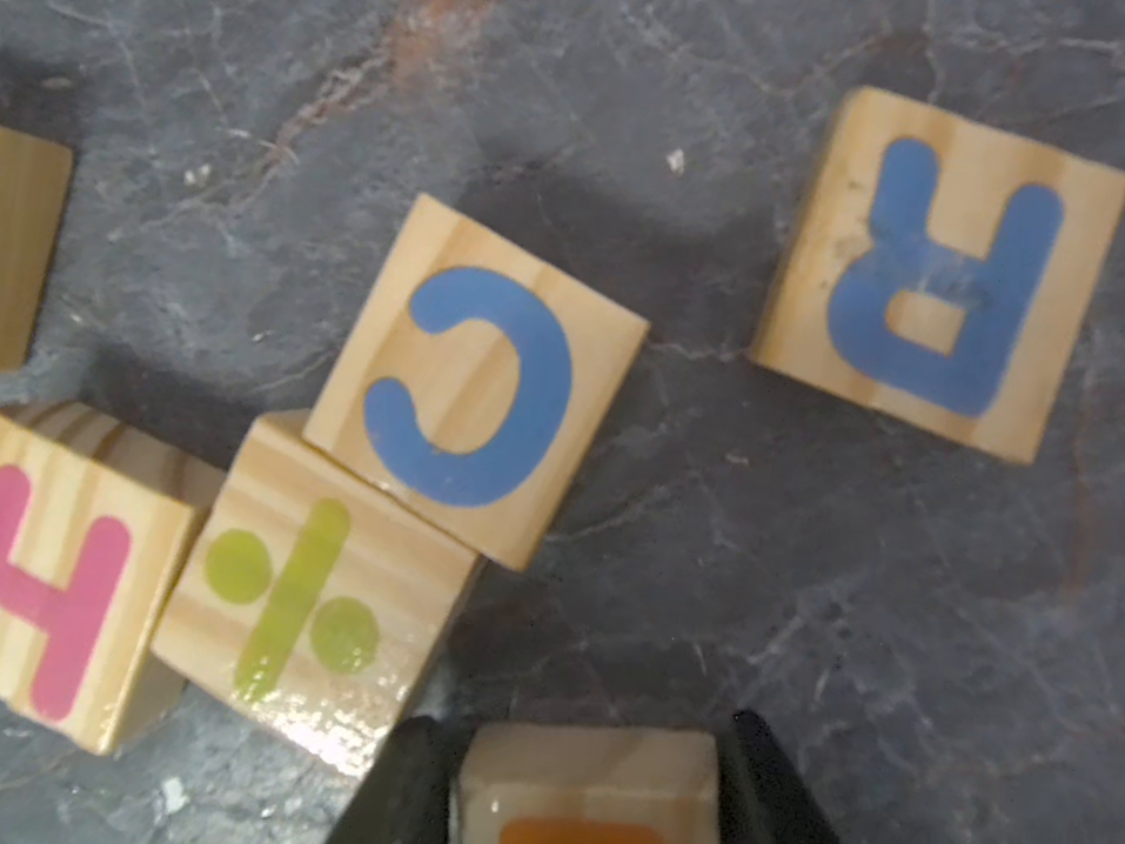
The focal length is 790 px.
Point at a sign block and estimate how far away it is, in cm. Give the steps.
Location: (319, 594)
Edges: (207, 524), (431, 655)
Size in the image = √((431 - 207)² + (655 - 524)²) = 259 px
True size ≈ 3.0 cm
Distance = focal length · true size / size in the image = 790 · 3.0 / 259 = 9.2 cm
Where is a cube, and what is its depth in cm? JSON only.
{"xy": [76, 515], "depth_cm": 9.4}
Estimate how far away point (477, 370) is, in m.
0.089
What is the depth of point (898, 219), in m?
0.084
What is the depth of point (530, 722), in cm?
10.2
